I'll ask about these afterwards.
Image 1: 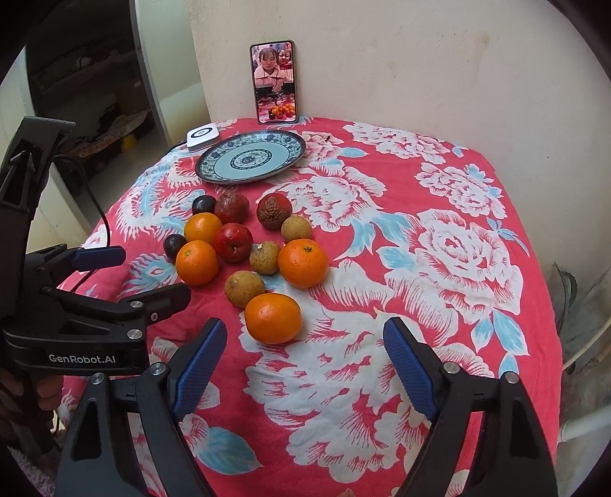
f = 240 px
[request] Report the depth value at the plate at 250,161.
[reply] About 286 millimeters.
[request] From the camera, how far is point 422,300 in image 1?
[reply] 154 millimeters, roughly.
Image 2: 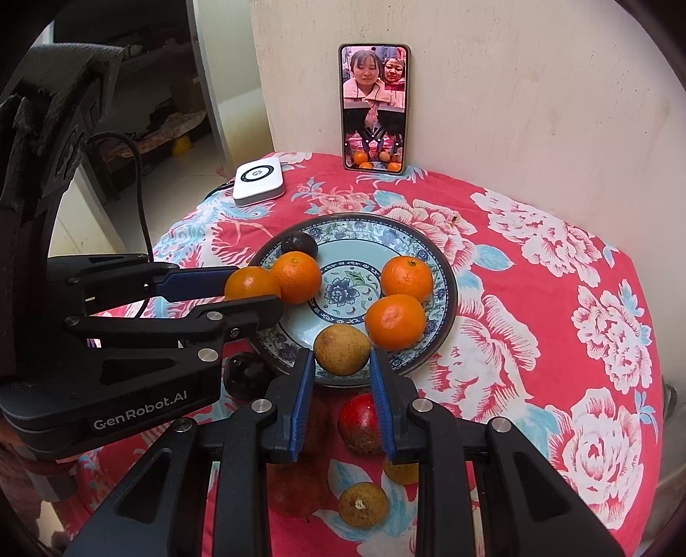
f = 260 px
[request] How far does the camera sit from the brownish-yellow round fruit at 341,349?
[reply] Approximately 113 millimeters.
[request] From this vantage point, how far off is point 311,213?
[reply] That's 248 millimeters.
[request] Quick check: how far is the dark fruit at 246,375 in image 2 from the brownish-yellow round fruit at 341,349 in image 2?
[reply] Close to 58 millimeters.
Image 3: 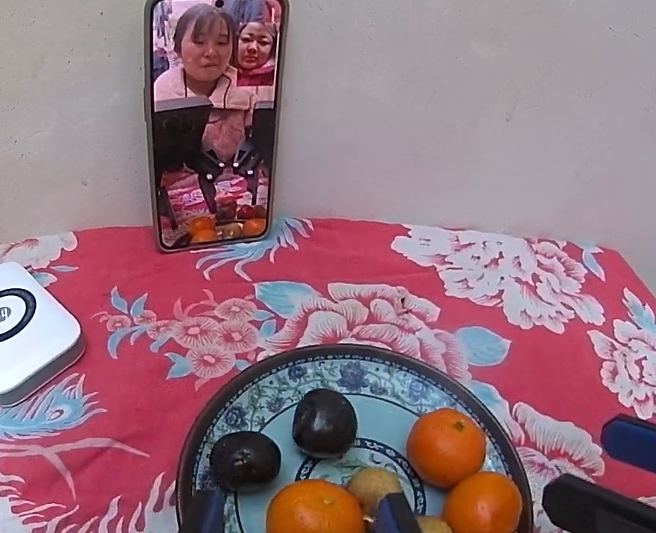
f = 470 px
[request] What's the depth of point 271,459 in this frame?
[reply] Estimated at 165 millimeters.
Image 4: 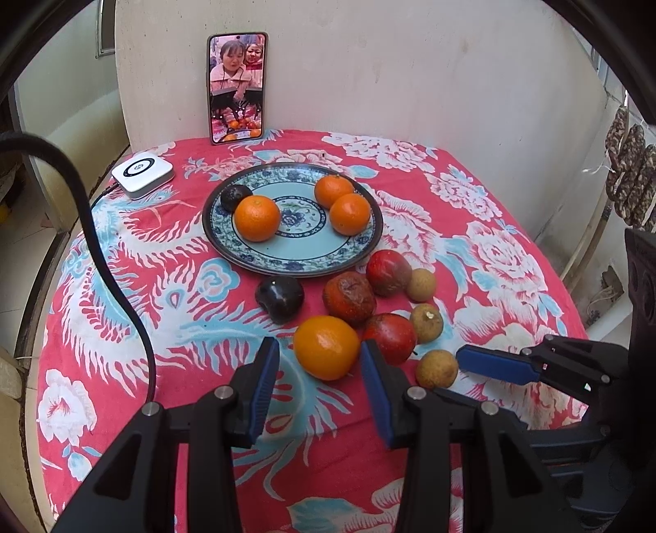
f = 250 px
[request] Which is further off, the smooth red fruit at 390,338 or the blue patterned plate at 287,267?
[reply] The blue patterned plate is more distant.
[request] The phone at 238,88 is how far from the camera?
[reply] 241 millimeters from the camera.
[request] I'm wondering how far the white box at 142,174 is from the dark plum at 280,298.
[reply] Looks like 224 millimeters.
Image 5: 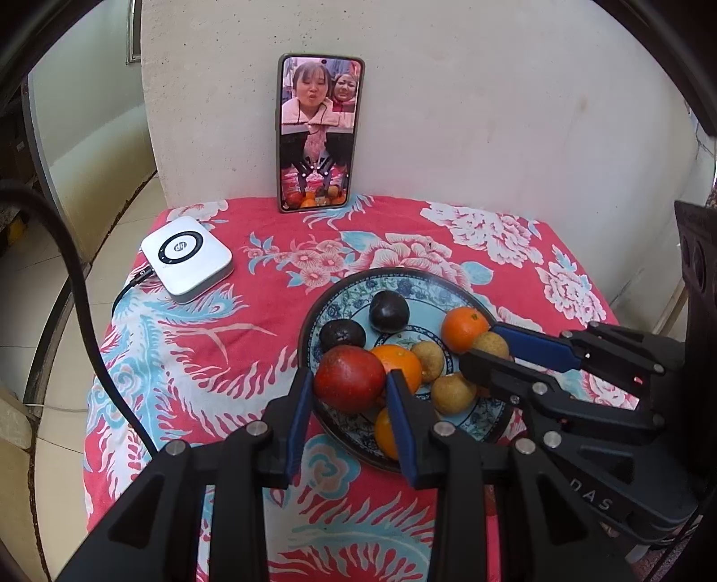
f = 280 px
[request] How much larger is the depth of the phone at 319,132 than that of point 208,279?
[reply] 29 millimeters farther.
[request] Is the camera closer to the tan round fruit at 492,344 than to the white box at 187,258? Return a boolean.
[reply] true
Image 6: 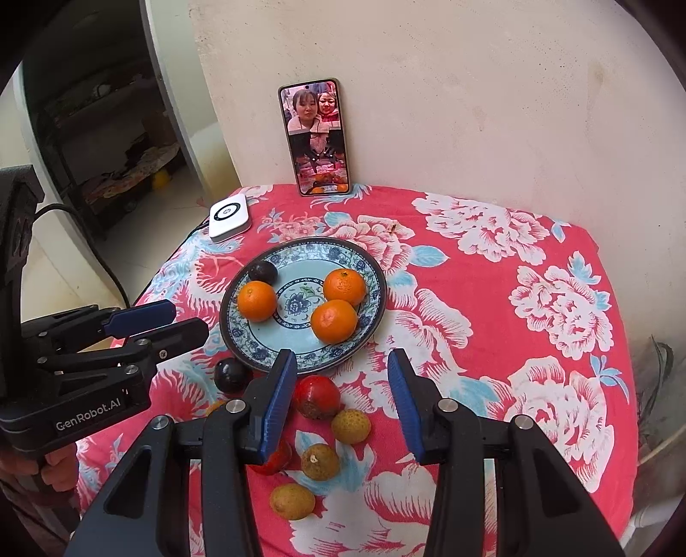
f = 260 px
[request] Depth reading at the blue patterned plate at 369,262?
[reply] It's about 239 millimeters away.
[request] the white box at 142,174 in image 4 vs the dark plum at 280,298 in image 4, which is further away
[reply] The farther one is the white box.
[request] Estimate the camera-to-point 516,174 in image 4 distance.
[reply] 473 millimeters.
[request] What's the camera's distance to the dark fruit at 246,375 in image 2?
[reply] Approximately 130 millimeters.
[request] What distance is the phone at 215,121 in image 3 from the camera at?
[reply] The depth is 257 millimeters.
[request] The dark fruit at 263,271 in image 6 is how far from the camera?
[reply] Approximately 237 millimeters.
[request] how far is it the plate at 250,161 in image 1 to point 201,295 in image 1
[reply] Looks like 197 millimeters.
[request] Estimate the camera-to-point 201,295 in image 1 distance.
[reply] I'd estimate 166 millimeters.
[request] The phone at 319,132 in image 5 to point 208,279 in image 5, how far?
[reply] Best guess: 162 millimeters.
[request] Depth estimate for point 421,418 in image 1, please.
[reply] It's roughly 104 millimeters from the lens.
